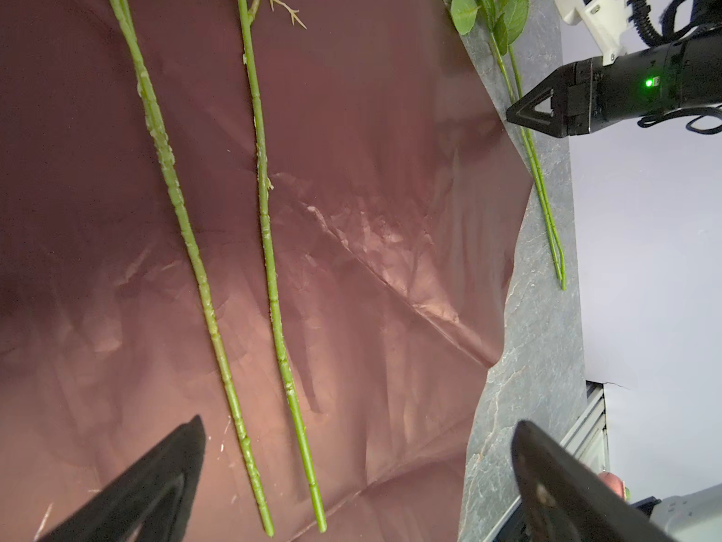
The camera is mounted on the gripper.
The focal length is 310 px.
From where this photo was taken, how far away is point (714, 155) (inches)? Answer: Roughly 18.8 inches
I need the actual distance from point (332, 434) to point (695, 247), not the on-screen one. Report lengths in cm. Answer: Roughly 63.5 centimetres
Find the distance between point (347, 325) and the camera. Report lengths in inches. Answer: Roughly 9.3 inches
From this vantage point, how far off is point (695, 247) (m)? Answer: Roughly 0.511 metres
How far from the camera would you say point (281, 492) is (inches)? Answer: Roughly 7.9 inches
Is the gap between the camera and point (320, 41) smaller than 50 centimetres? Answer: Yes
